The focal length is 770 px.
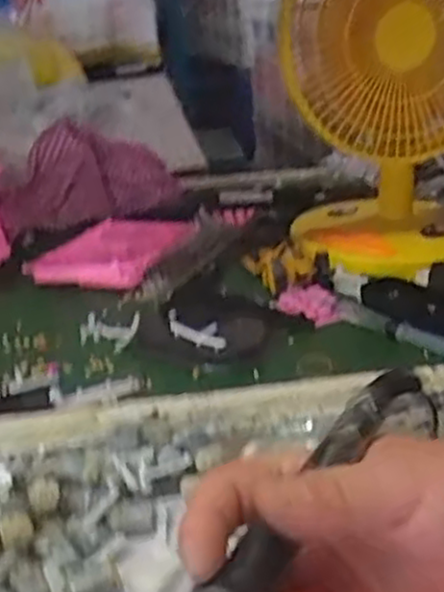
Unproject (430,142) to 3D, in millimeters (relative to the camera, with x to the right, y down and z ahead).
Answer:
(197, -144, 728)

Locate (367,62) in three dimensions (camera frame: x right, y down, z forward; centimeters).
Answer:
(12.9, -20.4, 68.6)

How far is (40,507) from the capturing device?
0.441m

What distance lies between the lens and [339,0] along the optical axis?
660mm

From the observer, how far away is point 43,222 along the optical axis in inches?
36.92

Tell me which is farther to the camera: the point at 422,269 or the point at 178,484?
the point at 422,269

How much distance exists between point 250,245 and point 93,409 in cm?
30.1

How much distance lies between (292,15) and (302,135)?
38.88 inches

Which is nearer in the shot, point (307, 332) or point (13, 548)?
point (13, 548)

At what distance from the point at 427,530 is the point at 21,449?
1.127 ft

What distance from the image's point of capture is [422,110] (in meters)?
0.713

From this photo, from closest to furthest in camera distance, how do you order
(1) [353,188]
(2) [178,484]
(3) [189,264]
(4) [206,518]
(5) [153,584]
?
1. (4) [206,518]
2. (5) [153,584]
3. (2) [178,484]
4. (3) [189,264]
5. (1) [353,188]

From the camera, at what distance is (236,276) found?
752 millimetres

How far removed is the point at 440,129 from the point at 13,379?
0.445 meters

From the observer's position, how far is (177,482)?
483 mm

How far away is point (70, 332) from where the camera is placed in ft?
2.369

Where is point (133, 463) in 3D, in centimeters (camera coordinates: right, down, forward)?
(-5.6, 10.6, 48.1)

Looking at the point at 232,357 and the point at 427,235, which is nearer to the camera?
the point at 232,357

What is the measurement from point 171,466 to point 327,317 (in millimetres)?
250

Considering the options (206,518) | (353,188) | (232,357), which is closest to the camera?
(206,518)

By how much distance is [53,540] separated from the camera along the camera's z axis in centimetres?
42.9

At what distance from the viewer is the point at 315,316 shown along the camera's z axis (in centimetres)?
67.4

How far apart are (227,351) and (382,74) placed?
28.8 cm
